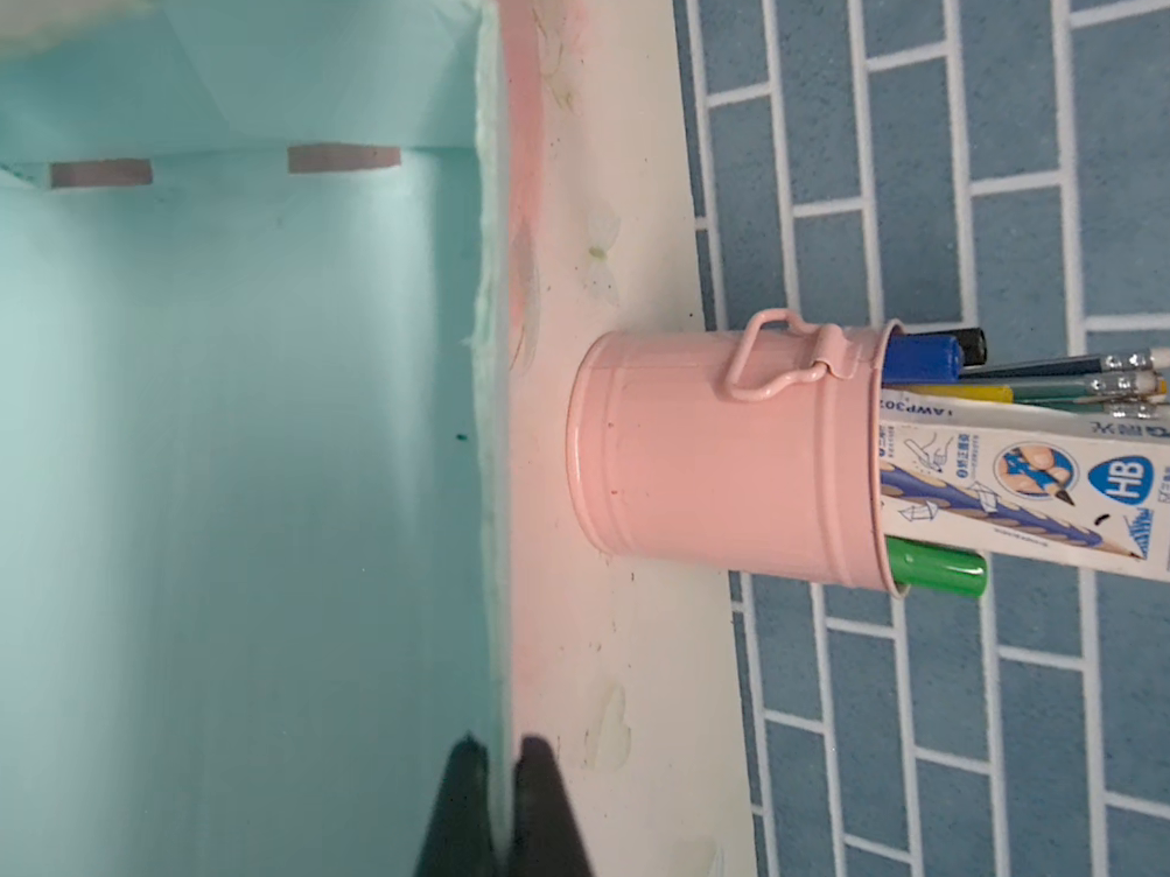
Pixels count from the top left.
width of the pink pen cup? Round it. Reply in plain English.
Around 11 centimeters across.

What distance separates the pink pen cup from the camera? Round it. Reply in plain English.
Maybe 29 centimeters.

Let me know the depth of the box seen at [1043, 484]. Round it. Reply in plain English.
Around 27 centimeters.

